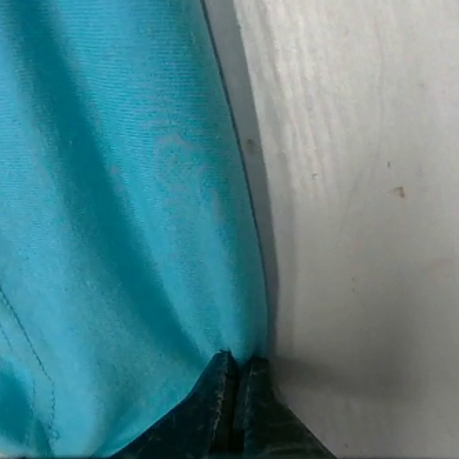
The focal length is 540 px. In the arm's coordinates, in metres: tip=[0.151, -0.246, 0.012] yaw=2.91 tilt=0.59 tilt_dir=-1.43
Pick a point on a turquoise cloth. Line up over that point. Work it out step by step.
Turquoise cloth: pixel (48, 263)
Spot straight below the gripper: (245, 368)
Offset right in the image ≈ -0.044 m
Offset up in the image ≈ 0.033 m
Image right, in the arm's axes = (cos(yaw), sin(yaw)) = (cos(2.91), sin(2.91)) = (-0.973, 0.230)
Image up, in the arm's axes = (-sin(yaw), cos(yaw)) = (-0.230, -0.973)
Move = offset right × image right + offset up × image up = -0.044 × (-0.973, 0.230) + 0.033 × (-0.230, -0.973) = (0.035, -0.042) m
Goal = tip + move = (0.151, -0.246) + (0.035, -0.042) = (0.186, -0.288) m
Length of the move = √(0.035² + (-0.042)²) = 0.055 m
Lined up before moving (within 0.02 m)? 0.055 ≥ 0.02, so no
